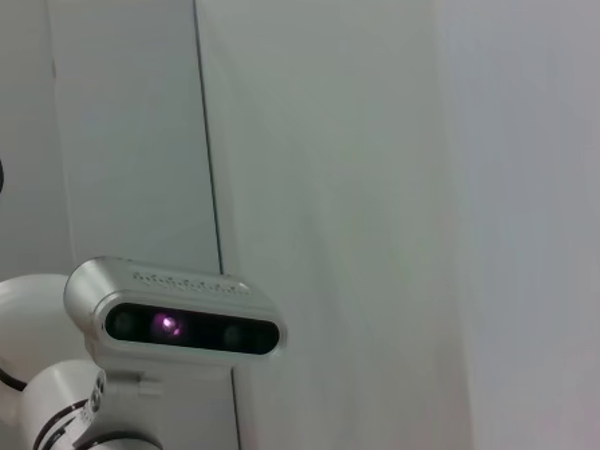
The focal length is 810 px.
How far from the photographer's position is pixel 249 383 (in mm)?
1899

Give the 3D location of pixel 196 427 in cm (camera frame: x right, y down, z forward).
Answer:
(-25.6, 50.1, 199.1)

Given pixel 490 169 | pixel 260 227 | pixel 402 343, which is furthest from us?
pixel 260 227

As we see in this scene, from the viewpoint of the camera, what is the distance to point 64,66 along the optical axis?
77.27 inches

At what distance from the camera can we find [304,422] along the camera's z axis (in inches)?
63.56

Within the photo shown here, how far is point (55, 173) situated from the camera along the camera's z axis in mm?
1939

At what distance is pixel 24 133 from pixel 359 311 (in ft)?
3.339

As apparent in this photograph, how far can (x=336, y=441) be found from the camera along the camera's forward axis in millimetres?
1477

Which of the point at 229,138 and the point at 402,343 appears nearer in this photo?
the point at 402,343

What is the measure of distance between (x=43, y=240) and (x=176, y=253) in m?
0.319

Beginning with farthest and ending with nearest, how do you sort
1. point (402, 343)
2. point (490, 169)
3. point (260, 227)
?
point (260, 227) > point (402, 343) > point (490, 169)

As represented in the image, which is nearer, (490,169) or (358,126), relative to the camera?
(490,169)

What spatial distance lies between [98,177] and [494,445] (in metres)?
1.405

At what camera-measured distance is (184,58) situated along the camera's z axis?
204.0cm

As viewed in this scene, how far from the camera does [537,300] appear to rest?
69.9cm

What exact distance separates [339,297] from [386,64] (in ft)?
1.377

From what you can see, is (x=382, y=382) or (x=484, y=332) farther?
(x=382, y=382)

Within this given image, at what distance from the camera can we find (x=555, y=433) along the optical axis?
0.694 m

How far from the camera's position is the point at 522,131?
69.7 centimetres

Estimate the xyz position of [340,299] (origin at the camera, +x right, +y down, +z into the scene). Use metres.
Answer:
(0.071, 0.130, 1.419)

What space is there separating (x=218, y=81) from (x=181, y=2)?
26.8 cm

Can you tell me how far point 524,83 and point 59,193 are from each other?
1.466m

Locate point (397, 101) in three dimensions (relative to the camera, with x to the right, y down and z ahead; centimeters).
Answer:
(14.3, -18.4, 121.1)
